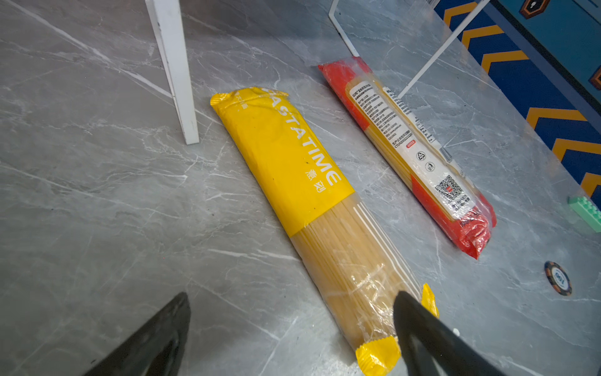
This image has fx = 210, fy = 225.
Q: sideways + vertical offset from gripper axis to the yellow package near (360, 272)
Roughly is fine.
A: To center the yellow package near (360, 272) on the tool axis, the gripper moves 5 centimeters right and 5 centimeters down.
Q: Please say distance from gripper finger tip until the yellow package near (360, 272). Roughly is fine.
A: The distance separating the yellow package near (360, 272) from the fingertips is 10 centimeters.
